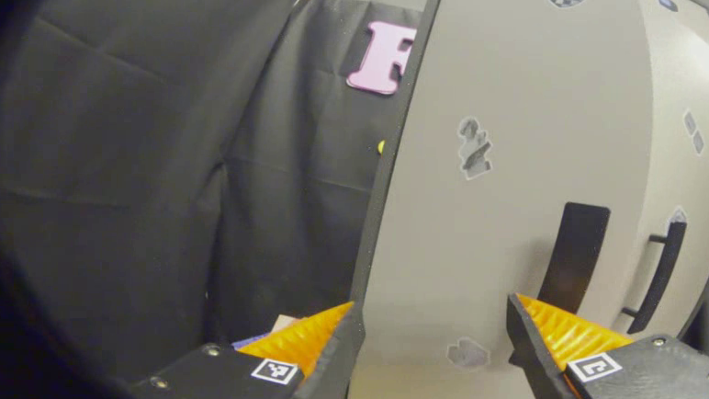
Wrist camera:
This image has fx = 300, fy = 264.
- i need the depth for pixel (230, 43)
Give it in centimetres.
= 86.7
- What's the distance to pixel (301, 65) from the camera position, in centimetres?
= 104.1
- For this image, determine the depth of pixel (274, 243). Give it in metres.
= 1.041
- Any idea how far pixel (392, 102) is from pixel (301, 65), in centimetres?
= 41.3
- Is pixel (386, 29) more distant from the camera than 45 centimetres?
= Yep.
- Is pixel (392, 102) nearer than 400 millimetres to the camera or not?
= Nope.
